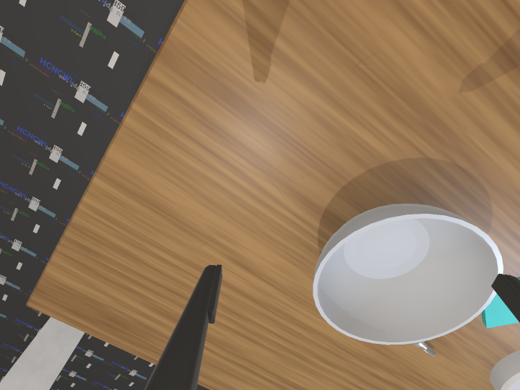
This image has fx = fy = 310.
How much do the fingers need to go left or right to get in line with the bolt at 425,348? -> To line the gripper up with the bolt at 425,348, it needs to move 12.0 cm to the right.
Depth of the bowl at 405,274 from the viewer? -> From the viewpoint of this photo, the bowl at 405,274 is 25.3 cm away.
How far across, left or right, is the bowl at 405,274 from the jaws? -> To line the gripper up with the bowl at 405,274, it needs to move 8.1 cm to the right.
how far do I still have to push forward to be even with the spot at pixel 141,160 -> The gripper's remaining advance to be level with the spot at pixel 141,160 is 12.0 cm.
How far forward is the bolt at 425,348, measured from the fingertips along where the gripper points? -> Depth-wise, along the approach, the bolt at 425,348 lies in front of the fingers by 9.7 cm.
The spot at pixel 227,182, relative to the gripper: left side or right side? -> Relative to the gripper, the spot at pixel 227,182 is on the left.
